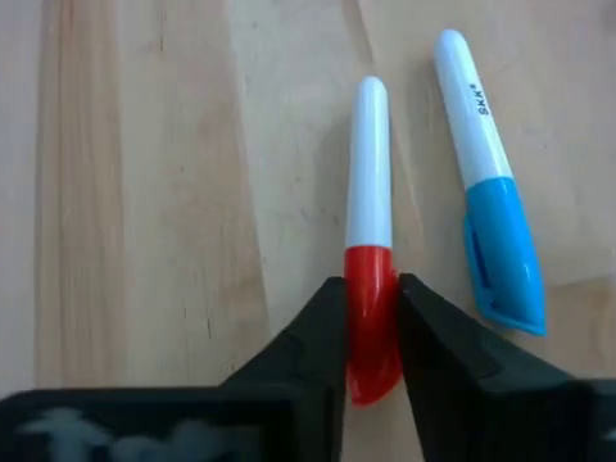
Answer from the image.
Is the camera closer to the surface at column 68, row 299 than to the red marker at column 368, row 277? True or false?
false

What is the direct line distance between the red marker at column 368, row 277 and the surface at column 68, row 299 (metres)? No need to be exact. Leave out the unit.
0.08

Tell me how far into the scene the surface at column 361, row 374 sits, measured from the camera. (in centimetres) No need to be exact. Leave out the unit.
9

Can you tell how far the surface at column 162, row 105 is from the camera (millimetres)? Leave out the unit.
121

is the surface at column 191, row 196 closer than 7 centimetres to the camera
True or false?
false

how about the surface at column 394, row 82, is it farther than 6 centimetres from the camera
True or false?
true

